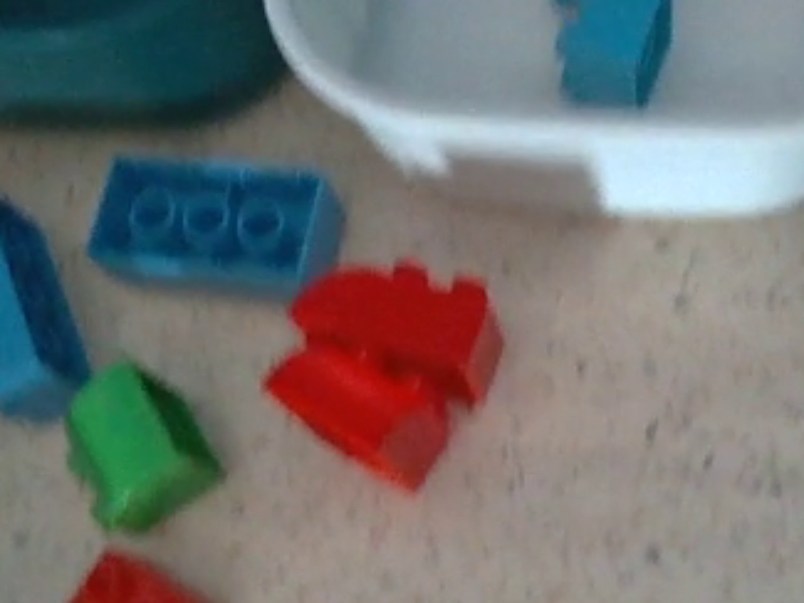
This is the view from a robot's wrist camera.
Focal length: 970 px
[request] Judging by the image, how wide do you think the blue brick at (196,226) is?
A) 9 centimetres
B) 3 centimetres
C) 6 centimetres
D) 2 centimetres
[reply] B
[request] Find the depth of the blue lego at (16,339).
A) 25 centimetres
B) 36 centimetres
C) 51 centimetres
D) 74 centimetres
[reply] A
[request] depth of the green brick at (142,451)
A) 24 centimetres
B) 11 centimetres
C) 16 centimetres
[reply] A
[request] I'm curious how long the blue brick at (196,226) is.
A) 7 centimetres
B) 4 centimetres
C) 11 centimetres
[reply] A
[request] Estimate the true distance between the blue lego at (16,339) and the blue brick at (196,226).
A) 3 centimetres
B) 6 centimetres
C) 21 centimetres
D) 11 centimetres
[reply] B
